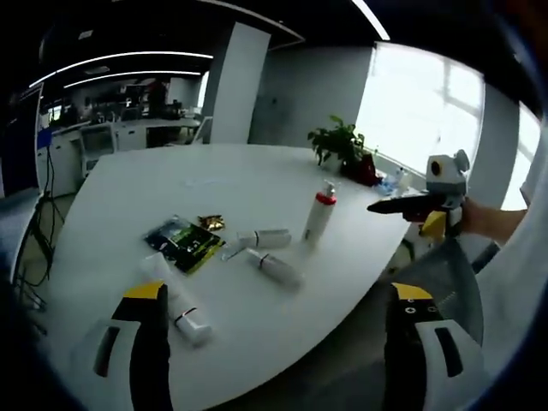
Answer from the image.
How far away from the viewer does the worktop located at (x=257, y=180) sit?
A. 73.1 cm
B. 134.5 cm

A. 73.1 cm

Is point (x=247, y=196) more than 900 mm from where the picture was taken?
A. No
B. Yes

A. No

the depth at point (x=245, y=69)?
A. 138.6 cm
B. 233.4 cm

B. 233.4 cm

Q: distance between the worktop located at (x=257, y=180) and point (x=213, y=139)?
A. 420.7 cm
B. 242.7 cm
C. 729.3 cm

B. 242.7 cm

